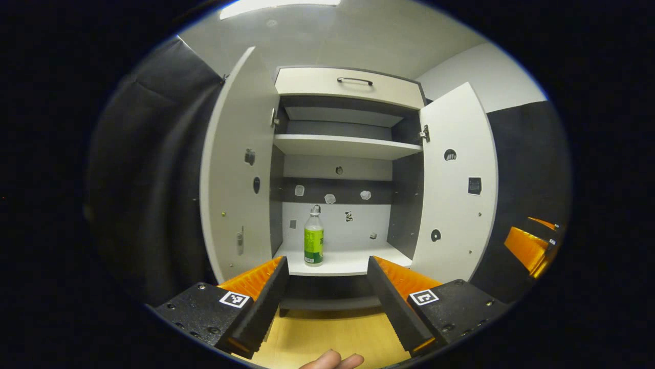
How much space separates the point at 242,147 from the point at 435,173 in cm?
46.7

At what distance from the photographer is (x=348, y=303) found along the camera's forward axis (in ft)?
1.457

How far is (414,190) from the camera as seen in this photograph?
0.503 m

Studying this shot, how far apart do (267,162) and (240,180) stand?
15.5 cm

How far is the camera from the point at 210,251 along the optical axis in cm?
15.9

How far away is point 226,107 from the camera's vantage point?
171 millimetres

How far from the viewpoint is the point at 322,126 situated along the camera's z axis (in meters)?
0.677

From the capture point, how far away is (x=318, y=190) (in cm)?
67.6

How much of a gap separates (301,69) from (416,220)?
26.96 inches

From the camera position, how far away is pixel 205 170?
0.523 ft

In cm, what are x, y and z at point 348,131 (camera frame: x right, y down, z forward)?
(9.5, -27.2, 67.9)

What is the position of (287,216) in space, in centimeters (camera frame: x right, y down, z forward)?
(-16.7, 14.2, 67.1)

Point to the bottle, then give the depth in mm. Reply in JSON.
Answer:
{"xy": [313, 238], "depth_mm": 459}

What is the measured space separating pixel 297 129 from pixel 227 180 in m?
0.542

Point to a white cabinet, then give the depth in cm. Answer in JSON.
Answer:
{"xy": [348, 87], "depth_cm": 40.9}

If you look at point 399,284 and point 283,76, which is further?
point 283,76

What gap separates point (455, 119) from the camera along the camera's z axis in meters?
0.276

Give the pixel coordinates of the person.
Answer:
(332, 360)

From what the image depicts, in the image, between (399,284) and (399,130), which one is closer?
(399,284)

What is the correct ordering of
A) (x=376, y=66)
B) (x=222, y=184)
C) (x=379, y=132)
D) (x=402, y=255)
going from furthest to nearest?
1. (x=376, y=66)
2. (x=379, y=132)
3. (x=402, y=255)
4. (x=222, y=184)
